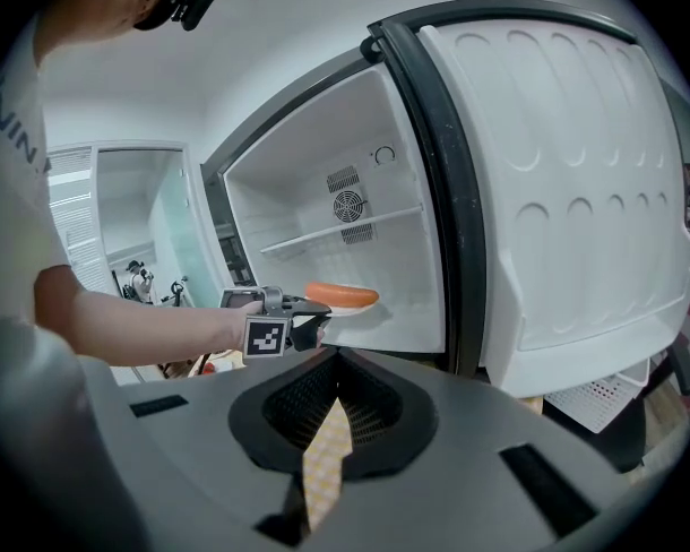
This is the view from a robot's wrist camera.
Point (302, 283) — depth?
481 mm
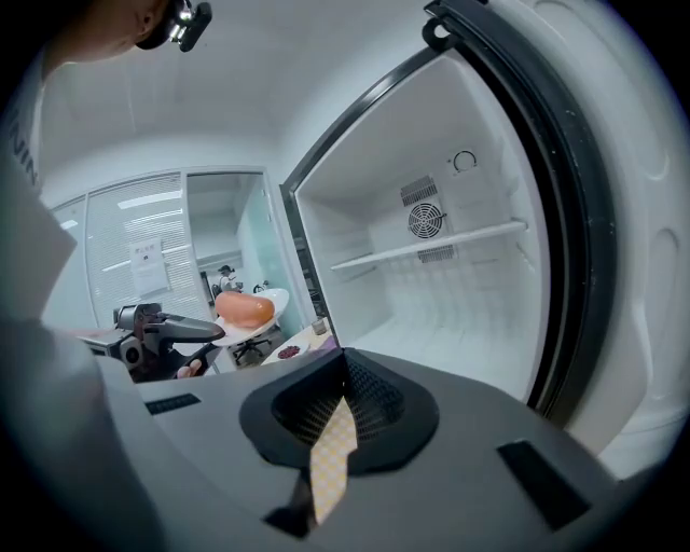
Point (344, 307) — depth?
388 mm
